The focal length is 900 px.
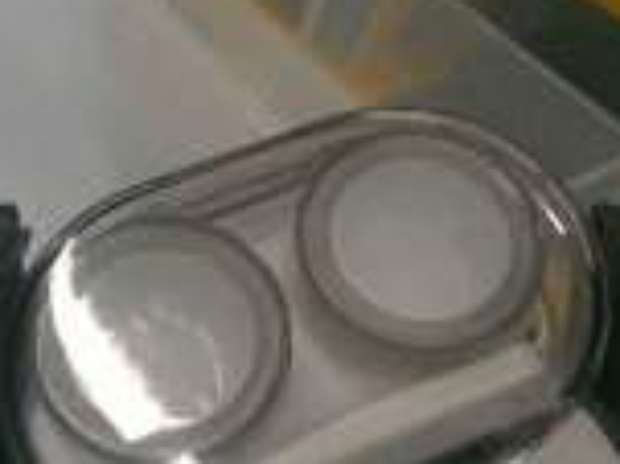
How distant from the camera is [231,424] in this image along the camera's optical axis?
74 mm

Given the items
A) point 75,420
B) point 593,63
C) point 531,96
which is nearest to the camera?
point 75,420

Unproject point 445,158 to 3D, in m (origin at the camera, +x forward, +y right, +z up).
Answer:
(0.085, 0.012, 0.007)

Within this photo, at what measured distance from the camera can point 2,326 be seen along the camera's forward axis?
78 millimetres

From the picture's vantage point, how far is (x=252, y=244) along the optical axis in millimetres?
82

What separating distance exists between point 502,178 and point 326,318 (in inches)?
0.86

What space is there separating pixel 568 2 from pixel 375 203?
0.694 ft

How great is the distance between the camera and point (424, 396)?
0.254ft

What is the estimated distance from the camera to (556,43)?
0.917 feet

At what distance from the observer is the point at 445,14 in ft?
0.807

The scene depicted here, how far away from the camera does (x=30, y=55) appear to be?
0.331 metres

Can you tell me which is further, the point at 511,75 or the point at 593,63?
the point at 593,63

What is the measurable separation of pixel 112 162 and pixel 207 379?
23.6cm

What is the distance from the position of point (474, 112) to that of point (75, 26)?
0.182 metres

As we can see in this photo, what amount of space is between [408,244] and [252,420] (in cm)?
2.1

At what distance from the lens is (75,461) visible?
0.075 meters

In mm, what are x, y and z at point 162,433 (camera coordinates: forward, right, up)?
(74, -12, -17)

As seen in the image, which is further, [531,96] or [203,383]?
[531,96]

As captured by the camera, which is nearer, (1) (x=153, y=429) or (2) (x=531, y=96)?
(1) (x=153, y=429)

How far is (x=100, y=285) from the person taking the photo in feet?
0.259

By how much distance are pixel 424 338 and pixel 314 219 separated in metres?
0.014

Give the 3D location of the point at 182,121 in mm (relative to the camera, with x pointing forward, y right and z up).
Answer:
(330, -48, 41)

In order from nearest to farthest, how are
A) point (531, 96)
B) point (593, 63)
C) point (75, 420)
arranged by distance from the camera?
point (75, 420)
point (531, 96)
point (593, 63)
